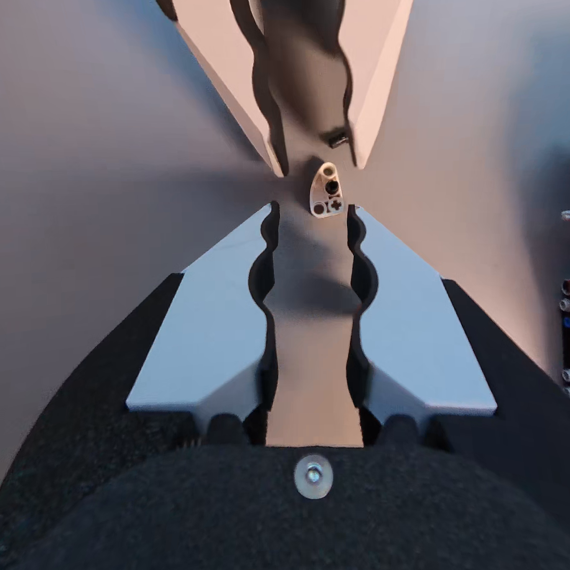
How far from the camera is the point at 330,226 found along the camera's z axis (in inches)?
6.17

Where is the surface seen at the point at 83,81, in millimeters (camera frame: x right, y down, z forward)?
(-96, -100, 160)

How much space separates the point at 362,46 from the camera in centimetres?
9.3

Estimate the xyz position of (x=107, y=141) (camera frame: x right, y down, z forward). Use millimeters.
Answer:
(-85, -71, 163)

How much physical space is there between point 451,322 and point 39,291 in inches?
7.26

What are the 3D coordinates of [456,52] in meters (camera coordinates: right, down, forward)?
(0.082, -0.110, 0.138)

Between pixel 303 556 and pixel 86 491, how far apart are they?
0.112ft

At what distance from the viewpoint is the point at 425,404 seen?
64 millimetres

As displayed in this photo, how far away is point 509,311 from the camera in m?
0.153

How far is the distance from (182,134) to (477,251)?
151 mm

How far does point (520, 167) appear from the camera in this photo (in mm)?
143

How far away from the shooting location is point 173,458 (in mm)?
57

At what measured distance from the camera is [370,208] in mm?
153

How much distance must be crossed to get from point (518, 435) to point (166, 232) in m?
0.153

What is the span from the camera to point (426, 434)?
2.66 inches

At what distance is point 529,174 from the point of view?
143 millimetres
